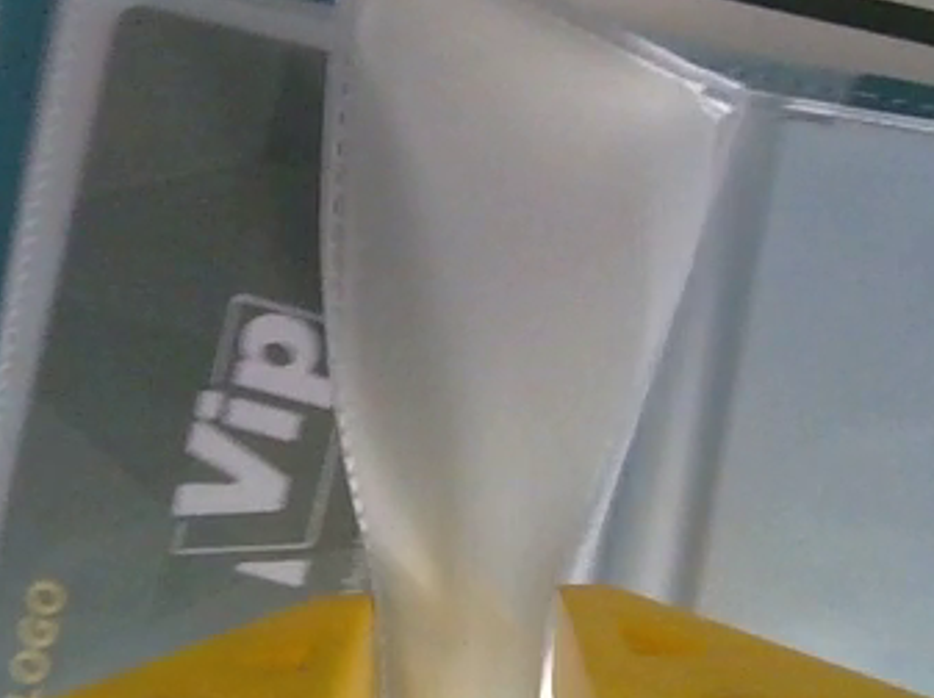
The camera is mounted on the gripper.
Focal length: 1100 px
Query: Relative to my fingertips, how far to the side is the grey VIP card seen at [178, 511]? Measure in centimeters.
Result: left: 3.2
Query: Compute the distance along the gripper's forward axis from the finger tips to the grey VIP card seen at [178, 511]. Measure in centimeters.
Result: 2.9
